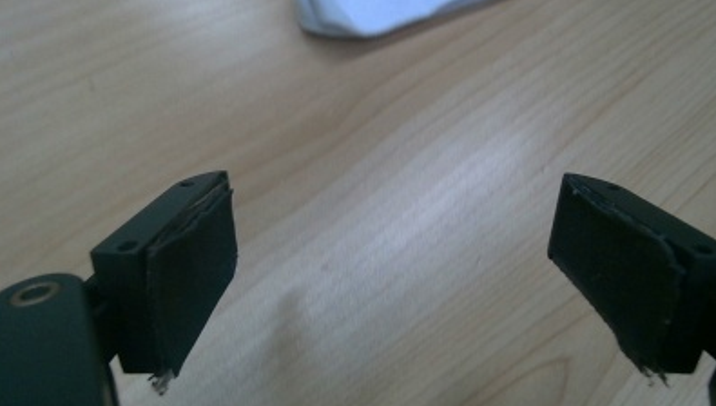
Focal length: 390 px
Find the sock. Give the pixel, then the depth in millimetres. (Use 'missing' if it's out of view.)
=> column 383, row 6, 194mm
Which of these is closer to the viewer: the spot at column 370, row 272 or the spot at column 236, row 96? Answer in a sentence.
=> Measured from the camera, the closer of the spot at column 370, row 272 and the spot at column 236, row 96 is the spot at column 370, row 272.
Relative to the camera, is the spot at column 214, row 49 nearer than the spot at column 503, row 332? Return a boolean.
=> false
